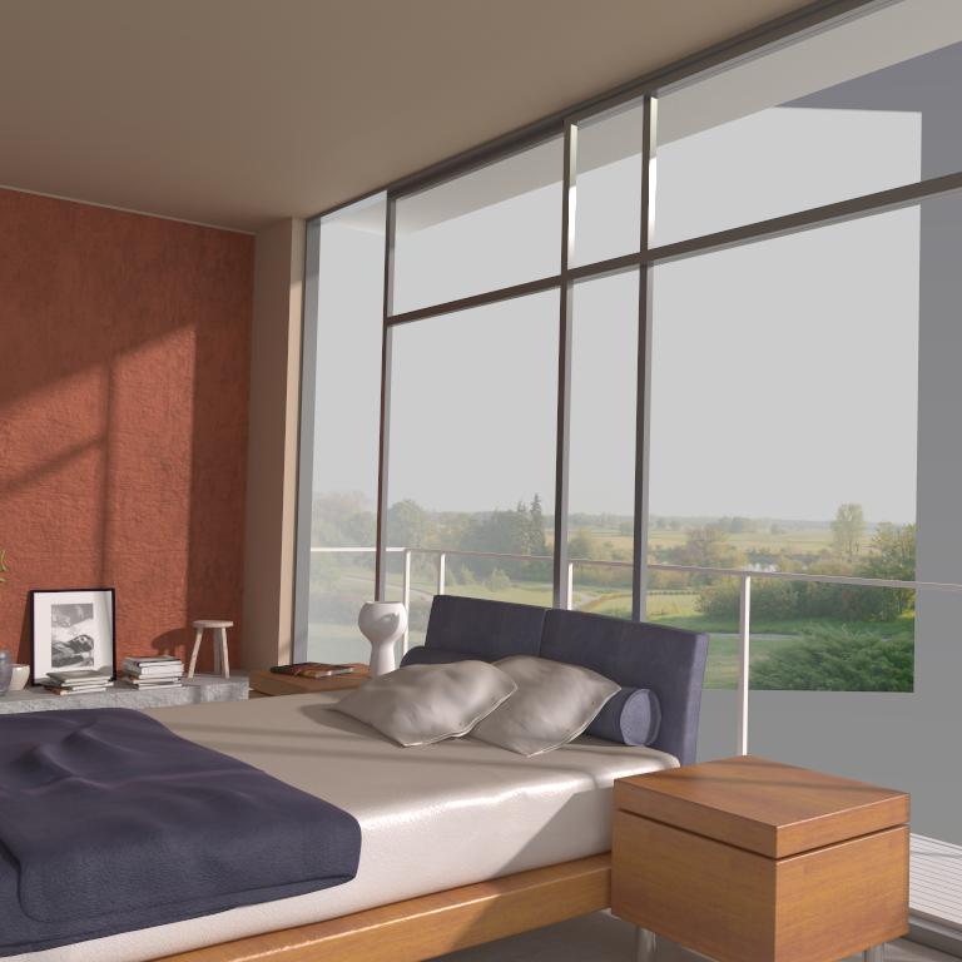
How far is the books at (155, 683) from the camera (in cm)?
657.3
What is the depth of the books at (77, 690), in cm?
632.0
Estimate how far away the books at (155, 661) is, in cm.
658.2
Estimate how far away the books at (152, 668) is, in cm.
657.6
